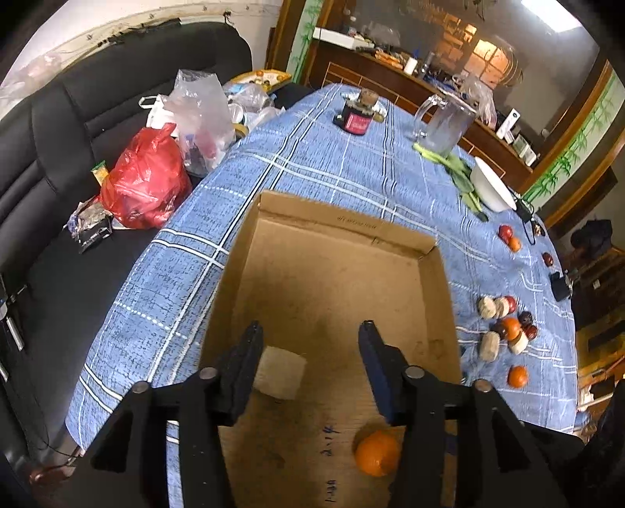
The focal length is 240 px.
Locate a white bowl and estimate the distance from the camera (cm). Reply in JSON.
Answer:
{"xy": [492, 187], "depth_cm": 36.9}

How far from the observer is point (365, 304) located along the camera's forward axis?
0.222 metres

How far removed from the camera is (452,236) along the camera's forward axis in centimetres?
32.3

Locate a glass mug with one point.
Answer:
(445, 125)

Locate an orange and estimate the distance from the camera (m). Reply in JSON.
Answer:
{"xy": [377, 453], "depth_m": 0.125}

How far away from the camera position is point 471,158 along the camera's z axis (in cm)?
55.5

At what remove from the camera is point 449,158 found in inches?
17.88

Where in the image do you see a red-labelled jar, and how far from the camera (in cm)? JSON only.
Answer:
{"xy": [358, 115], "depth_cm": 36.2}

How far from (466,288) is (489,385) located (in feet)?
0.876

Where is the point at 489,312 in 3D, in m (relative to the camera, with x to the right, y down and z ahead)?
(0.236, 0.065, 0.250)

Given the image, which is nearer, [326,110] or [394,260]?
[394,260]

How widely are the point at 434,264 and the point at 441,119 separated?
35.2 centimetres

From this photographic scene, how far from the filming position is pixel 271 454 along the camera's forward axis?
0.131 meters

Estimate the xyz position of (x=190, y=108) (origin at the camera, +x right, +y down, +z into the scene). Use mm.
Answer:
(-316, -403, 471)

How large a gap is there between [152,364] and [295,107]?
45.7cm

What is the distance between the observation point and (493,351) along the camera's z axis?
0.707ft

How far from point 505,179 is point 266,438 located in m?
1.238

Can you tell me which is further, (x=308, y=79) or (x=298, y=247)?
(x=308, y=79)

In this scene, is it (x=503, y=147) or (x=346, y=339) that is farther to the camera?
(x=503, y=147)

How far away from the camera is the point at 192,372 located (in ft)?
0.482

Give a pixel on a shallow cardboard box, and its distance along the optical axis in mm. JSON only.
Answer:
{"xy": [344, 218], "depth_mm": 235}

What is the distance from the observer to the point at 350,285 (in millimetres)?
229
